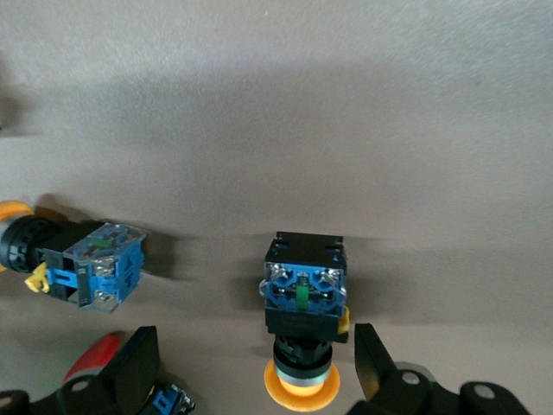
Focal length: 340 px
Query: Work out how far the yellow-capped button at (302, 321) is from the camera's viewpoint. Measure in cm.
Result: 14.6cm.
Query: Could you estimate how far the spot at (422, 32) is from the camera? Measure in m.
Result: 0.120m.
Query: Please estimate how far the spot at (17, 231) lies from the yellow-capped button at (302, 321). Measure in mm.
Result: 145mm.
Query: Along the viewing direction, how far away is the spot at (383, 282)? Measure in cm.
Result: 16.4cm.
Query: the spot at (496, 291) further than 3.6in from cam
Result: Yes.
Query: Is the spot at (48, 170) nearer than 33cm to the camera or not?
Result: Yes.
